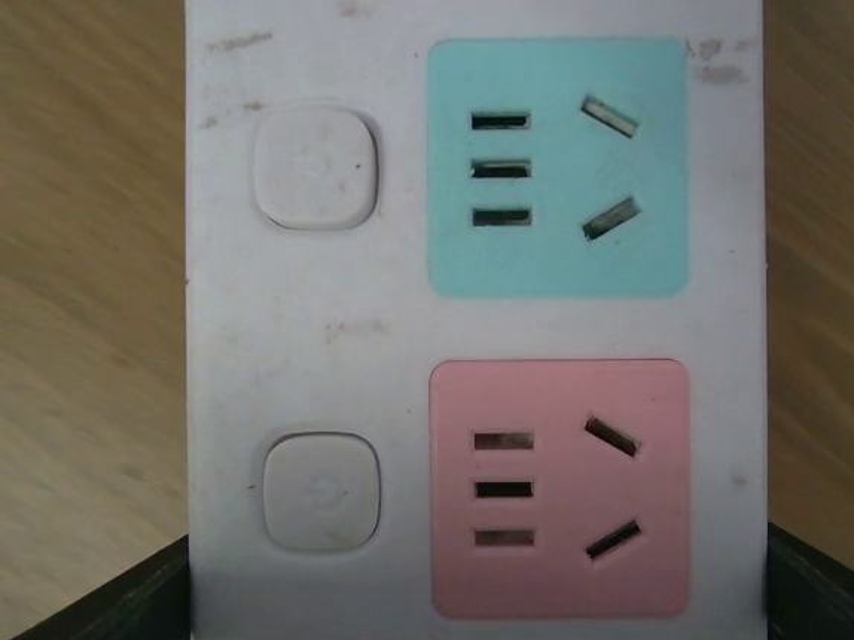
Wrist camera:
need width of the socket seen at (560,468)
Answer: The estimated width of the socket seen at (560,468) is 32 millimeters.
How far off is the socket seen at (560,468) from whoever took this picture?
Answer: In this image, the depth of the socket seen at (560,468) is roughly 71 millimeters.
